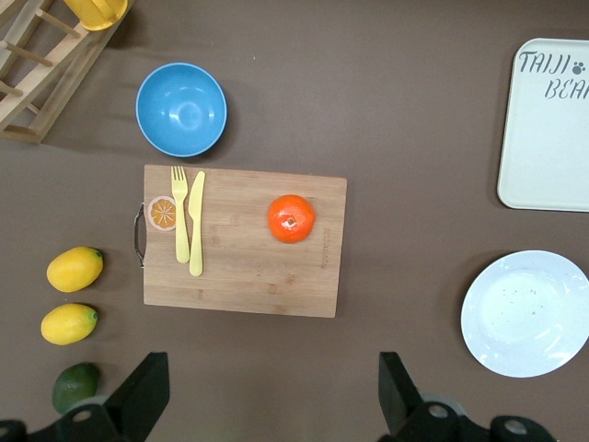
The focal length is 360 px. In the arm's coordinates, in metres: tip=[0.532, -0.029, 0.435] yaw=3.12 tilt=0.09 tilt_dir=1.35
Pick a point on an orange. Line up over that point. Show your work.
Orange: at (292, 218)
Where the gripper would land: (295, 222)
Gap right in the image ≈ -0.004 m
Gap up in the image ≈ 0.006 m
Image right, in the arm's axes = (cos(yaw), sin(yaw)) = (cos(3.12), sin(3.12)) = (-1.000, 0.022)
Image up, in the arm's axes = (-sin(yaw), cos(yaw)) = (-0.022, -1.000)
Move = gap right × image right + gap up × image up = -0.004 × (-1.000, 0.022) + 0.006 × (-0.022, -1.000) = (0.004, -0.006) m
Goal = tip + move = (0.532, -0.029) + (0.004, -0.006) = (0.536, -0.035) m
Length of the move = √(0.004² + (-0.006)²) = 0.007 m
Lined up before the move (within 0.02 m)? 0.007 < 0.02, so yes
